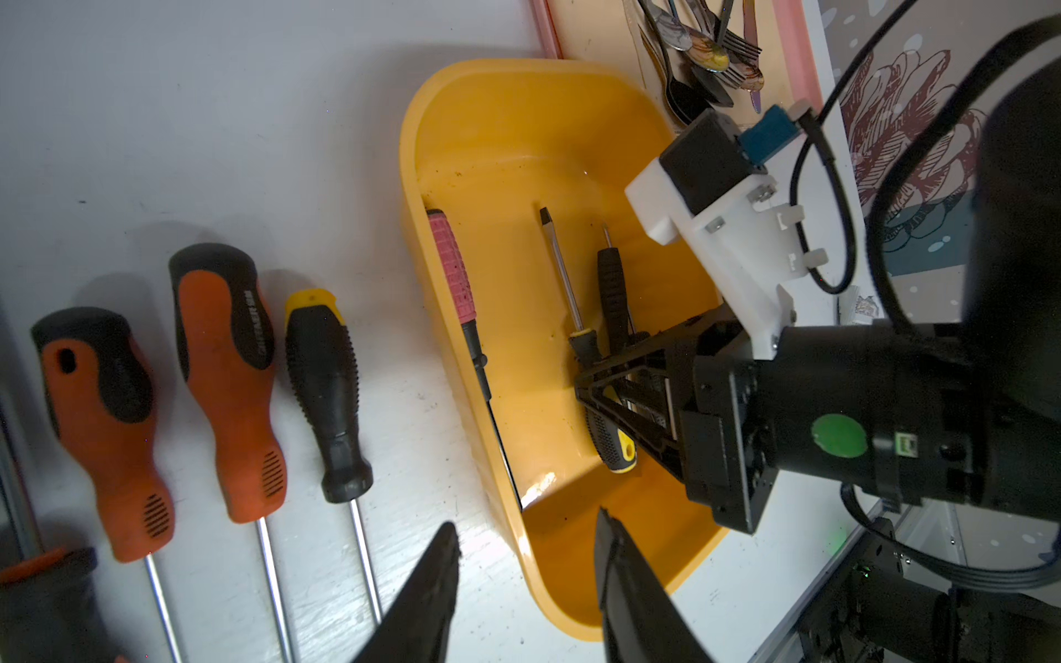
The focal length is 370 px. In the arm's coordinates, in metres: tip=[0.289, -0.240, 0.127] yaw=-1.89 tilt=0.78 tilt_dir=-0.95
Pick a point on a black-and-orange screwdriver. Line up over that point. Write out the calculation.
Black-and-orange screwdriver: at (222, 319)
Going straight down, the gripper lands at: (418, 458)
Error right in the image ~ -0.079 m
Error up in the image ~ 0.058 m
Image right, in the arm's axes = (cos(yaw), sin(yaw)) = (cos(-1.89), sin(-1.89)) = (-0.314, -0.949)
Image up, in the arm's axes = (-sin(yaw), cos(yaw)) = (0.949, -0.314)
Move = error right * image right + error up * image up = -0.079 * (-0.314, -0.949) + 0.058 * (0.949, -0.314) = (0.080, 0.057) m
Target = tip + move = (0.289, -0.240) + (0.080, 0.057) = (0.369, -0.183) m
Length of the move = sqrt(0.080**2 + 0.057**2) = 0.098 m
Lined up already (within 0.02 m)? 0.098 >= 0.02, so no
